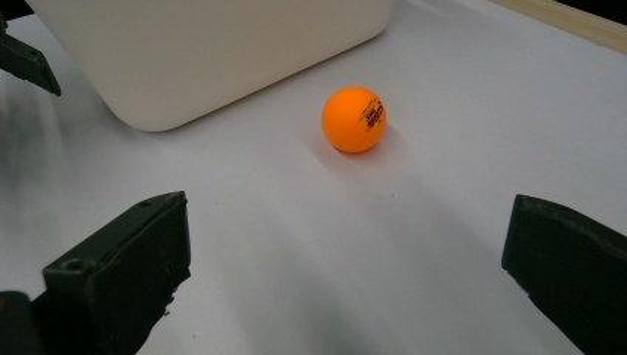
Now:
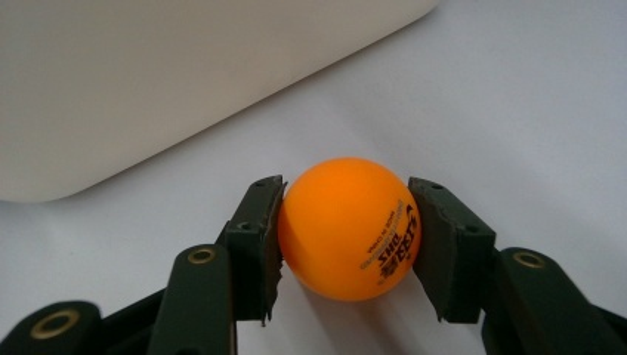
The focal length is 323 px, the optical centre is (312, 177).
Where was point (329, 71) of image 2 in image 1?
[320, 66]
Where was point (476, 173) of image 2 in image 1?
[405, 114]
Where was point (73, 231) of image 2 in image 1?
[173, 148]
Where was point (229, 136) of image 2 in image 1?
[262, 100]
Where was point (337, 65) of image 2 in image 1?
[325, 63]
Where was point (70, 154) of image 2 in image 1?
[182, 97]
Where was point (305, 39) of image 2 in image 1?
[307, 43]
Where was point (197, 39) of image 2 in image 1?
[254, 38]
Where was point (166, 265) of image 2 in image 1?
[231, 160]
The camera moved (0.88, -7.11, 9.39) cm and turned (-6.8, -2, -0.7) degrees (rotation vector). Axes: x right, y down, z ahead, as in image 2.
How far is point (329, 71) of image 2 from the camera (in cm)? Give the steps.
Match in image 1: (320, 66)
Lens distortion: small
With the camera's turn undone = (320, 66) rotated by (6.8, 2, 0.7) degrees = (334, 21)
Disparity in y = 21 − 71 = -50 px
Pixels from centre = 21 − 177 = -156 px
Depth = (focal length × move down − pixels from centre × move ahead) ÷ disparity = (323 × (-7.11) − (-156) × 9.39) ÷ (-50) = (-2296.53 − (-1464.84)) ÷ (-50) = -831.69 ÷ (-50) = 16.6 cm
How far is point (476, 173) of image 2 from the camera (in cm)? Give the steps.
Match in image 1: (405, 114)
Lens distortion: small
With the camera's turn undone = (405, 114) rotated by (6.8, 2, 0.7) degrees = (421, 73)
Disparity in y = 73 − 173 = -100 px
Pixels from centre = 73 − 177 = -104 px
Depth = (focal length × move down − pixels from centre × move ahead) ÷ disparity = (323 × (-7.11) − (-104) × 9.39) ÷ (-100) = (-2296.53 − (-976.56)) ÷ (-100) = -1319.97 ÷ (-100) = 13.2 cm
